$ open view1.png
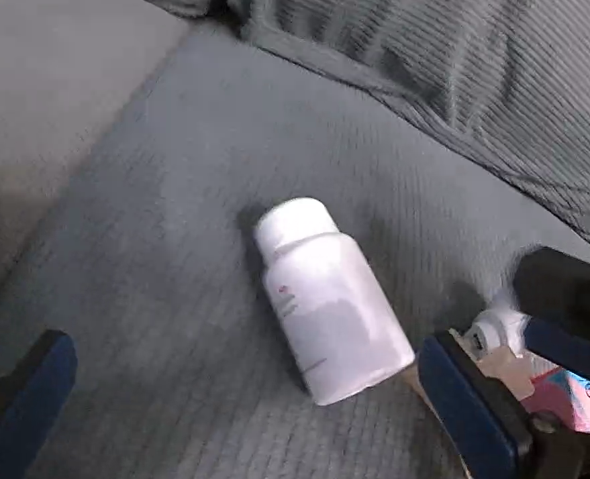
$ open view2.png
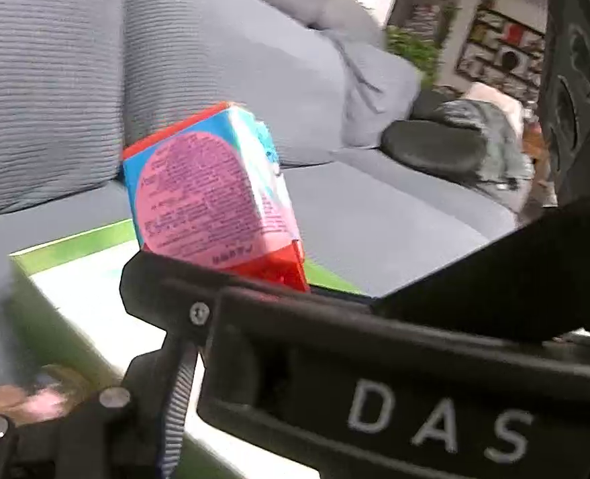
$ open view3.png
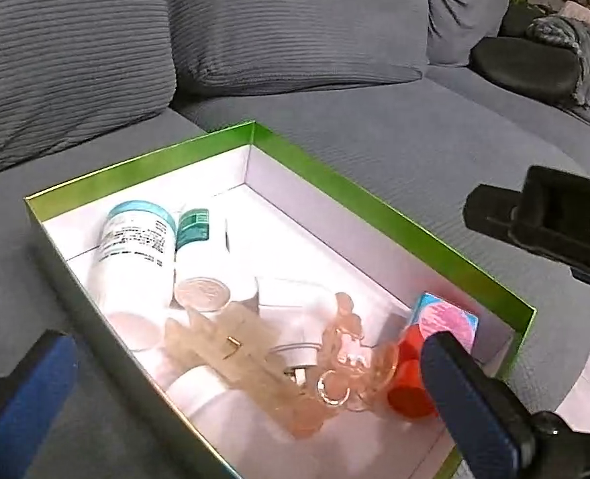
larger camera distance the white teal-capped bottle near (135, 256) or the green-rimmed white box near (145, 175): green-rimmed white box
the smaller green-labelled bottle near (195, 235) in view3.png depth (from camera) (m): 0.26
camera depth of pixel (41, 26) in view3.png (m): 0.28
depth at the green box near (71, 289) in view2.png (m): 0.25
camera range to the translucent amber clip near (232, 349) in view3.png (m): 0.19
